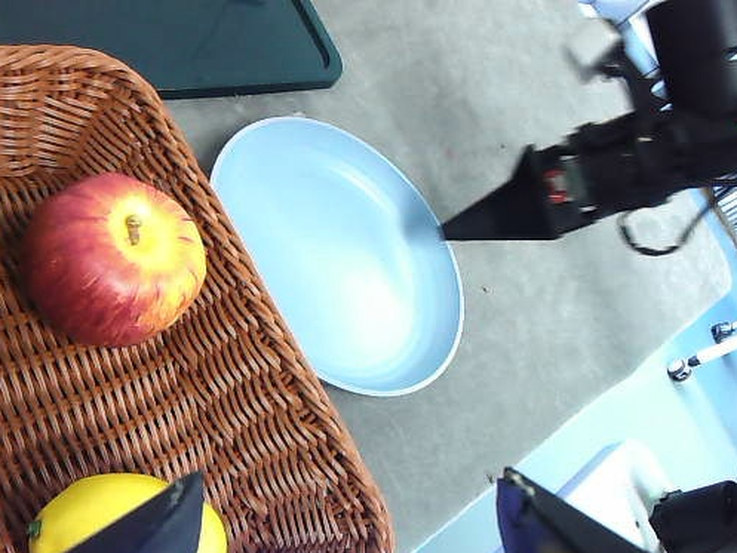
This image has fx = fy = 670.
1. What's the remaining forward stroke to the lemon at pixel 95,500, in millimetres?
110 millimetres
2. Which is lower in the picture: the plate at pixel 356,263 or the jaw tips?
the jaw tips
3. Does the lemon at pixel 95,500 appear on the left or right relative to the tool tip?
left
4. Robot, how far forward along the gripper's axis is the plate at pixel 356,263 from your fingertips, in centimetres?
35.2 centimetres
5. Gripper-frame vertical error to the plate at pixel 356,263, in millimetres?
down 32 millimetres
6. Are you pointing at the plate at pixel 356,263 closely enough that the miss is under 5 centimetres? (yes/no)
yes
